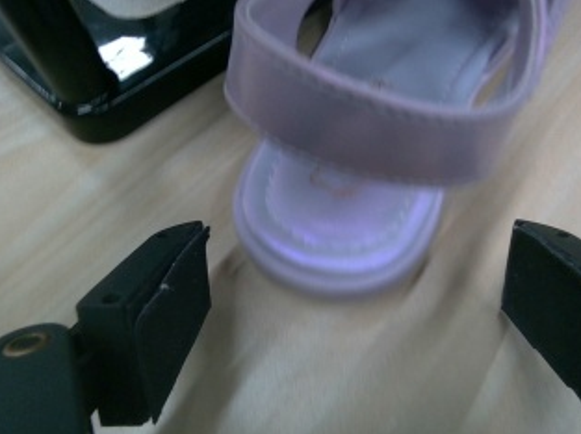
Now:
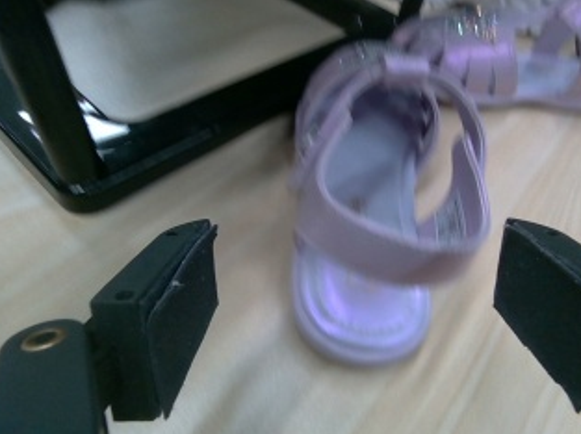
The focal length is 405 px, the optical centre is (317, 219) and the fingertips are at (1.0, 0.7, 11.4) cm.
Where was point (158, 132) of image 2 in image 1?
[180, 28]
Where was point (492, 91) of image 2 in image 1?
out of view
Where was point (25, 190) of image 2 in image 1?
[26, 118]
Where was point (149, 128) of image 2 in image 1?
[169, 25]
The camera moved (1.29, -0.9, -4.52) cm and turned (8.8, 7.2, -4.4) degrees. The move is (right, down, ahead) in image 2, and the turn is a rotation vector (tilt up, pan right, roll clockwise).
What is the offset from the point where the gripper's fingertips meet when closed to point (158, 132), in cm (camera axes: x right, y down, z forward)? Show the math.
Match in image 1: (180, 28)
Lens distortion: small
Corrected for the turn = (180, 28) rotated by (-8.8, -7.2, 4.4) degrees = (144, 81)
Disparity in y = 81 - 132 = -51 px
Pixels from centre = 81 - 219 = -138 px
Depth = (focal length * move down - pixels from centre * move ahead) / disparity = (405 * (-0.9) - (-138) * (-4.52)) / (-51) = (-364.5 - 623.76) / (-51) = -988.26 / (-51) = 19.4 cm
Right of the camera = (x - centre x) * depth / focal length = (158 - 317) * 19.4 / 405 = -7.6 cm
Down from the camera = (y - centre y) * depth / focal length = (132 - 219) * 19.4 / 405 = -4.2 cm
Offset = (right, down, depth) - fingertips = (-7.6, -4.2, 19.4) - (1.0, 0.7, 11.4) = (-8.6, -4.9, 8.0) cm
Is that point where the fingertips would close? no
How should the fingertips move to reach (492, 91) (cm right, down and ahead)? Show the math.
Match in image 1: out of view, so can't triangulate
Depth by eye ~ 25.2 cm
Right of the camera = (x - centre x) * depth / focal length = (492 - 317) * 25.2 / 405 = 10.9 cm
Down from the camera = (y - centre y) * depth / focal length = (91 - 219) * 25.2 / 405 = -8.0 cm
Offset = (right, down, depth) - fingertips = (10.9, -8.0, 25.2) - (1.0, 0.7, 11.4) = (9.9, -8.7, 13.8) cm
Is that point where the fingertips would close? no
